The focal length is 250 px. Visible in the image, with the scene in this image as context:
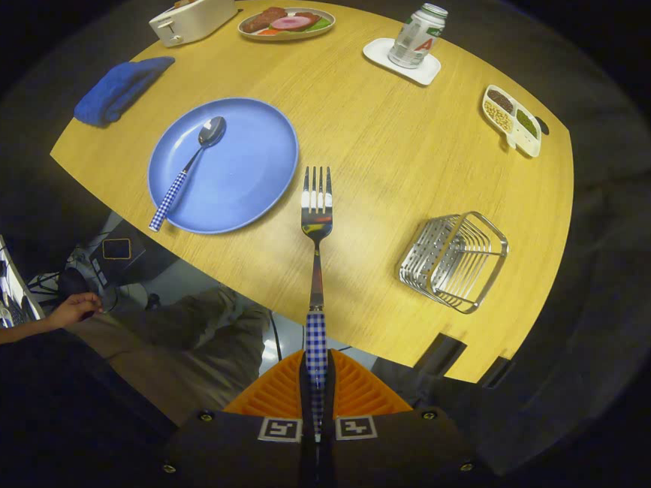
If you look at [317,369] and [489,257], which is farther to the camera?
[489,257]

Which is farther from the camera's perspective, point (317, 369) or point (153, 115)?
point (153, 115)

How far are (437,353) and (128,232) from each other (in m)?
0.99

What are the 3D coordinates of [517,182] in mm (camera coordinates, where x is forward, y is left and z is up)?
(328, -344, 132)

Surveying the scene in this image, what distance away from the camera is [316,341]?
0.12 m

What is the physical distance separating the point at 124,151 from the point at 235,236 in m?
0.28

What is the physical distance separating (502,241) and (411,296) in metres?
0.15

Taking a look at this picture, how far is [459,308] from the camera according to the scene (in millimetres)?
312

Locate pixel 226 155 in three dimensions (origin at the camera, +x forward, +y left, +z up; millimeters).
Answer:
(283, 127, 133)

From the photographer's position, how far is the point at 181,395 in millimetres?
189

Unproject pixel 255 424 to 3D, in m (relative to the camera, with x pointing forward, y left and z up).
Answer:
(0.057, 0.022, -0.067)

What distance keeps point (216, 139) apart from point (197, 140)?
0.097 ft

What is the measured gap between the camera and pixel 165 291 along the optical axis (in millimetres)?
1025

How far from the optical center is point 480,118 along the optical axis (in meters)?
0.33

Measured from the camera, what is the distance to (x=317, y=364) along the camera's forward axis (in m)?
0.12

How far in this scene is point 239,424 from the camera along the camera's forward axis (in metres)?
0.06

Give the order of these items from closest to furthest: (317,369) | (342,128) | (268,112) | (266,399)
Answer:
1. (266,399)
2. (317,369)
3. (268,112)
4. (342,128)

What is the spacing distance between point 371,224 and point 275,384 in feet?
0.81

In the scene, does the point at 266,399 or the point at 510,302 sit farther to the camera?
the point at 510,302

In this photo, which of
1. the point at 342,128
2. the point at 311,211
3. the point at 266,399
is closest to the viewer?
the point at 266,399

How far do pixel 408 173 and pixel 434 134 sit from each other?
9.8cm

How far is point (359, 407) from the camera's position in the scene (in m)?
0.08

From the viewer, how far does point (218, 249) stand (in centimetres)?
28.6
